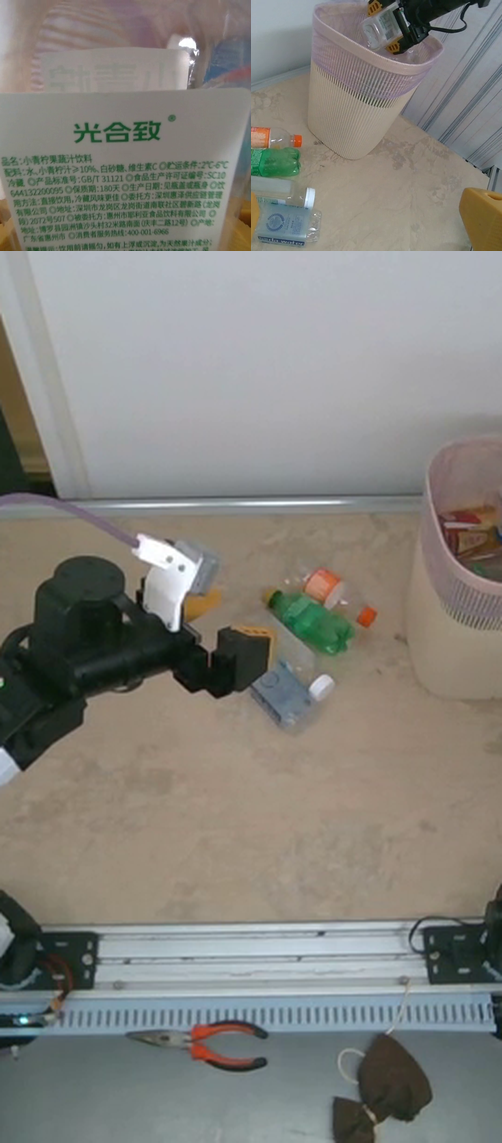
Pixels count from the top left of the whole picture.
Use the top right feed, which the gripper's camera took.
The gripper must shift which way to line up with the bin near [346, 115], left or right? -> Left.
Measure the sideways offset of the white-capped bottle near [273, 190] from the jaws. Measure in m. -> Left: 0.150 metres.
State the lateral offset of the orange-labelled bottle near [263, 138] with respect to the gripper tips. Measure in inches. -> Left: 8.0 inches.
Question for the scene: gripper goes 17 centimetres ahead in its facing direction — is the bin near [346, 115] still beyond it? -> Yes.
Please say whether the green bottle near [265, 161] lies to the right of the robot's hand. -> No.
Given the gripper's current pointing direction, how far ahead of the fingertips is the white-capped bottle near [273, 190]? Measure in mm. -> Roughly 208 millimetres.
